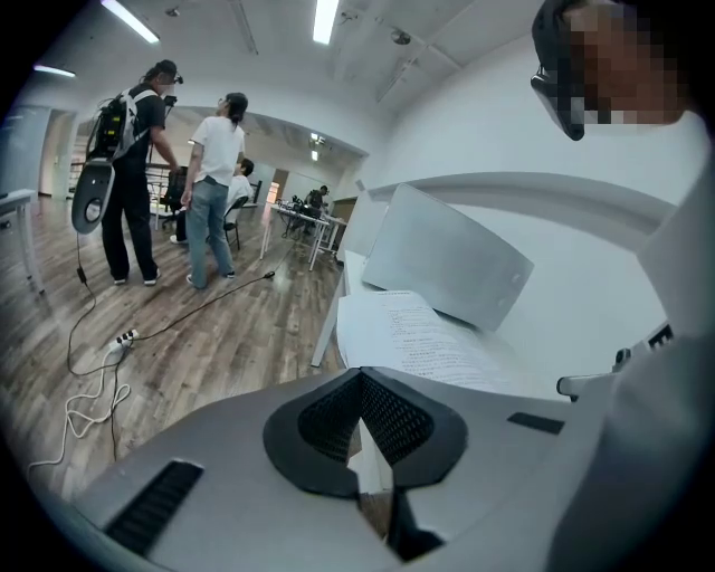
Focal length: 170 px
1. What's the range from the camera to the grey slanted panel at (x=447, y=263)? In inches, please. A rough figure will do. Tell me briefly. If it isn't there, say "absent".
The distance from the camera to the grey slanted panel at (x=447, y=263) is 15 inches.
